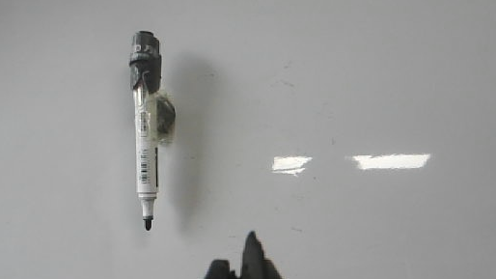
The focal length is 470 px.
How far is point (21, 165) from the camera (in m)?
0.34
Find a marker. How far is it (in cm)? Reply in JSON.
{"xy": [145, 59], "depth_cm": 30.9}
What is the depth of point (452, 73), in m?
0.34
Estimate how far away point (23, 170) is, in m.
0.34
